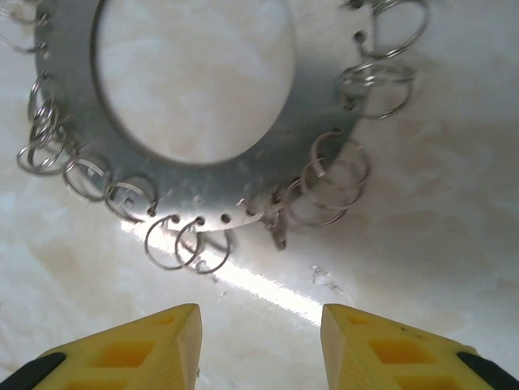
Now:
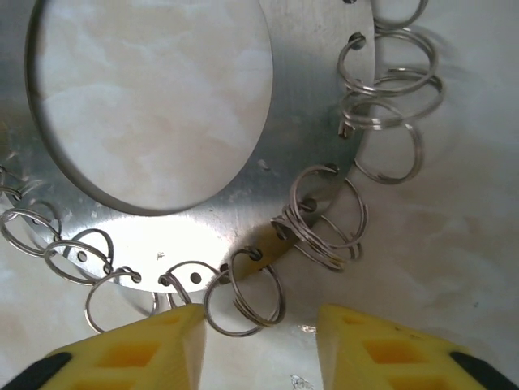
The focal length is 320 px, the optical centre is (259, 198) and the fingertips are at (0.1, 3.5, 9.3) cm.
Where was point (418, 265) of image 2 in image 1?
[406, 163]
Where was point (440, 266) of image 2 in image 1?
[422, 162]
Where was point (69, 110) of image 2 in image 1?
[118, 62]
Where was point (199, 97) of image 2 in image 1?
[229, 44]
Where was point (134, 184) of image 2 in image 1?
[174, 121]
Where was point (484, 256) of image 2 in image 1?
[453, 149]
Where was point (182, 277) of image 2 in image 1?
[214, 218]
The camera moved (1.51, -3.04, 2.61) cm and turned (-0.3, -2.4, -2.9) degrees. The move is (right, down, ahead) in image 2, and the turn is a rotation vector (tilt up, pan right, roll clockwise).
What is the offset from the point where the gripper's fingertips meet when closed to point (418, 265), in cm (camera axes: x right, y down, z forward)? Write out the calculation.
Same point in image 1: (406, 163)
Lens distortion: small
Corrected for the turn = (406, 163) rotated by (0.3, 2.4, 2.9) degrees = (424, 169)
Parallax in y = 169 - 265 = -96 px
Pixels from centre = 169 - 198 = -29 px
Depth = (focal length · move down - pixels from centre · move ahead) / parallax = (320 · (-3.04) - (-29) · 2.61) / (-96) = (-972.8 - (-75.69)) / (-96) = -897.11 / (-96) = 9.3 cm
Right of the camera = (x - centre x) · depth / focal length = (418 - 259) · 9.3 / 320 = 4.6 cm
Down from the camera = (y - centre y) · depth / focal length = (265 - 198) · 9.3 / 320 = 1.9 cm
From the fingertips = (right, down, depth) - fingertips = (4.6, 1.9, 9.3) - (0.1, 3.5, 9.3) = (4.5, -1.6, 0.0) cm
Is that point where the fingertips would close? maybe
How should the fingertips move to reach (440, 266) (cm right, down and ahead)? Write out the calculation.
Same point in image 1: (422, 162)
Lens distortion: small
Corrected for the turn = (422, 162) rotated by (0.3, 2.4, 2.9) degrees = (441, 168)
Parallax in y = 168 - 266 = -98 px
Pixels from centre = 168 - 198 = -30 px
Depth = (focal length · move down - pixels from centre · move ahead) / parallax = (320 · (-3.04) - (-30) · 2.61) / (-98) = (-972.8 - (-78.3)) / (-98) = -894.5 / (-98) = 9.1 cm
Right of the camera = (x - centre x) · depth / focal length = (440 - 259) · 9.1 / 320 = 5.1 cm
Down from the camera = (y - centre y) · depth / focal length = (266 - 198) · 9.1 / 320 = 1.9 cm
From the fingertips = (right, down, depth) - fingertips = (5.1, 1.9, 9.1) - (0.1, 3.5, 9.3) = (5.0, -1.6, -0.2) cm
Is that point where the fingertips would close? no
